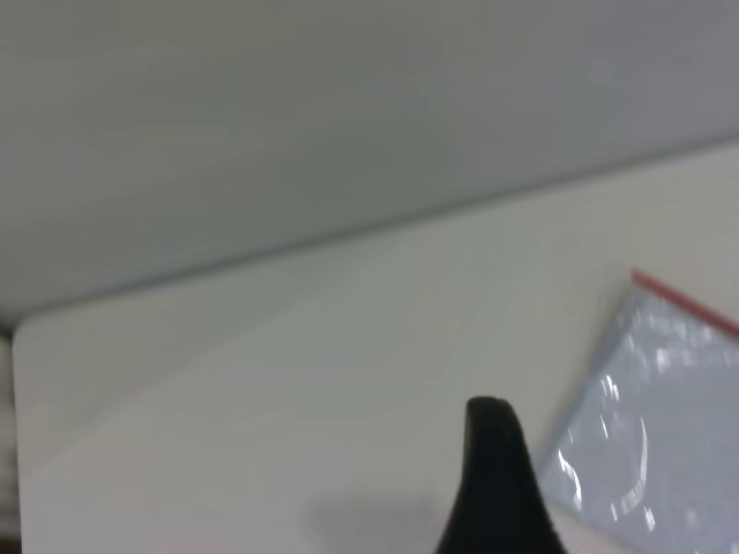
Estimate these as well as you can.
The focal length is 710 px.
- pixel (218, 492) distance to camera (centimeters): 63.4
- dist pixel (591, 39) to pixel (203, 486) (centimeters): 49.1
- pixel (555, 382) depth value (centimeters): 65.2
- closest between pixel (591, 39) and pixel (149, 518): pixel (591, 39)
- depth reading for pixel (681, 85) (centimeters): 61.6
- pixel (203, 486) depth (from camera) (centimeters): 63.7
